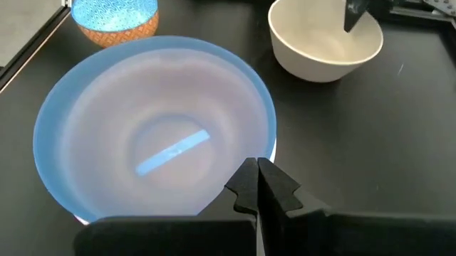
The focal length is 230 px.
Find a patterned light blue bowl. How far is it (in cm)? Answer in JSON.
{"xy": [102, 15], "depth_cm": 36.3}
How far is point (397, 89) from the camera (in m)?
0.401
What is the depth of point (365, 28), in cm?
36.6
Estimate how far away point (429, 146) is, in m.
0.341
